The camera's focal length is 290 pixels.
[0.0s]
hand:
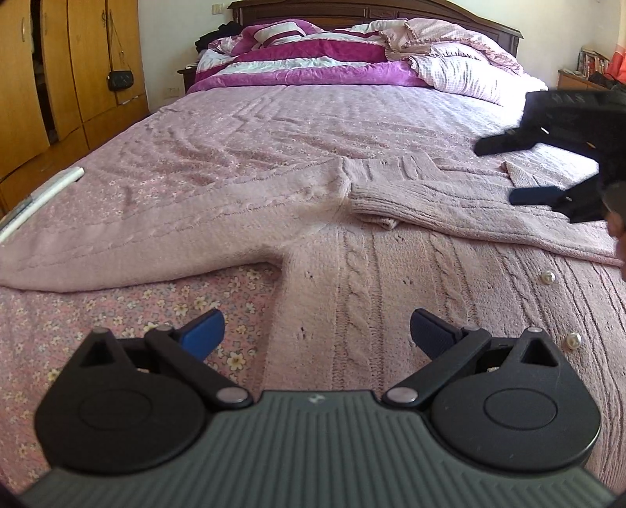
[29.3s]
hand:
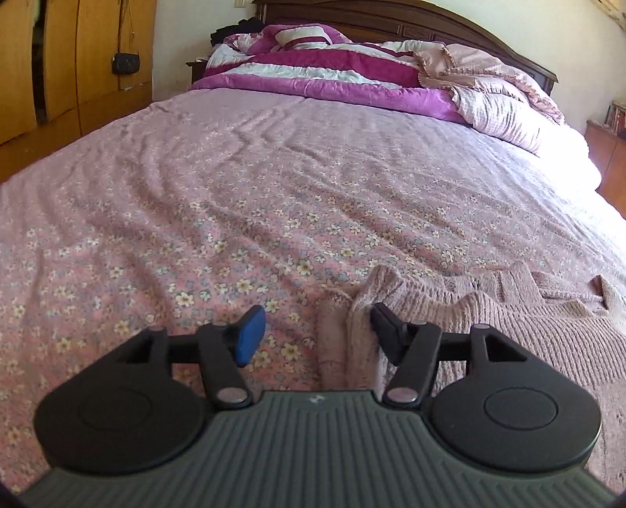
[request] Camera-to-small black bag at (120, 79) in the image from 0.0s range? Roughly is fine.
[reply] 160 centimetres or so.
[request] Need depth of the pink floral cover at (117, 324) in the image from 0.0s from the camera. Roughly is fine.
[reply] Roughly 17 centimetres.
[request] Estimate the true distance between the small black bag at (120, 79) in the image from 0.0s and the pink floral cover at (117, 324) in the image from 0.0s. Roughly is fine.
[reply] About 236 centimetres apart.
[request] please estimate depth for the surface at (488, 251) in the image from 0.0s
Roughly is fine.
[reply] It's about 23 centimetres away.
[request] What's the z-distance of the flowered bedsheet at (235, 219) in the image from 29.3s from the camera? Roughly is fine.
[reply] The camera is 24 centimetres from the flowered bedsheet at (235, 219) in the image from 29.3s.
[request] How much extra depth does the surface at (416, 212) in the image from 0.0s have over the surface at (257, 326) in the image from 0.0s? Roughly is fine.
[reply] 8 centimetres more distance.
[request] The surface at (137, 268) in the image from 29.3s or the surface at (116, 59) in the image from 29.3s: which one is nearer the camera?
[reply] The surface at (137, 268) in the image from 29.3s is closer.
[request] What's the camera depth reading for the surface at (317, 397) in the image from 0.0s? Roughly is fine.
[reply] 6 centimetres.
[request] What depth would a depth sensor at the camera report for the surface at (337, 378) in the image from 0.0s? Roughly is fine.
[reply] 15 centimetres from the camera.
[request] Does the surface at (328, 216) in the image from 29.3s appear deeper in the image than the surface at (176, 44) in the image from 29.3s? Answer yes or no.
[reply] no
